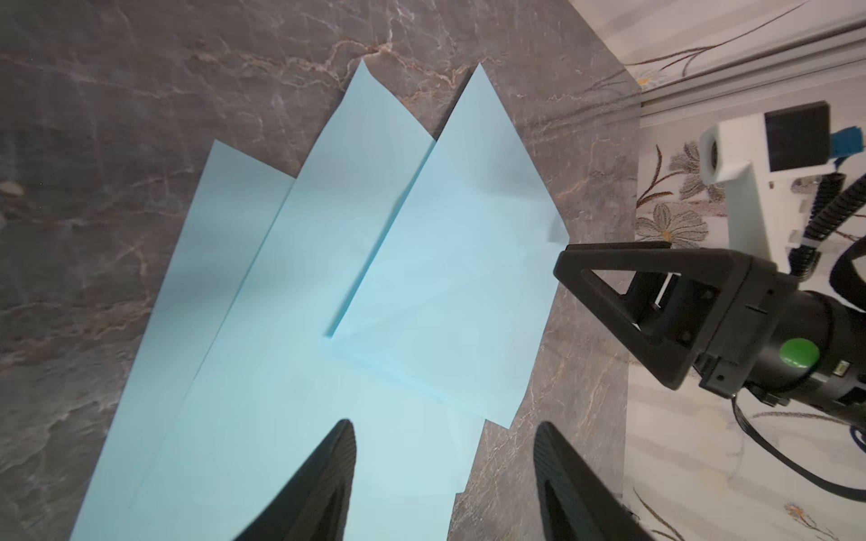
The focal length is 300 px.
Q: Looking at this frame, how far are the fingertips from the light blue sheet at (275, 387)?
A: About 80 millimeters.
Q: Determine the axial distance between the fingertips and the light blue paper at (443, 322).
A: About 101 millimeters.
Q: What is the lateral distance, with direction, from the gripper tips to the light blue paper at (443, 322)?
A: Right: 2 millimeters.
